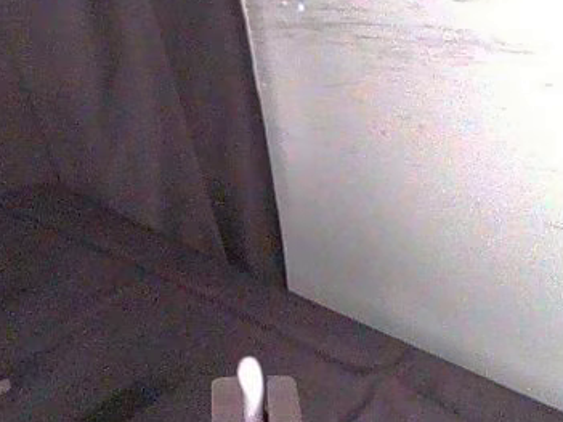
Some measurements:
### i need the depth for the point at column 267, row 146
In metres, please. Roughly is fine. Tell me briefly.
I'd say 0.95 meters.

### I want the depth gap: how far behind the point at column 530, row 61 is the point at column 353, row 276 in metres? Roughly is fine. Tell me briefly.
The point at column 353, row 276 is farther by 0.31 meters.

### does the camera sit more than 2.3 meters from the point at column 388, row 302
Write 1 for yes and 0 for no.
0

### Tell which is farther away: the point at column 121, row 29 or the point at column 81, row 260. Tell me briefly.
That's the point at column 121, row 29.

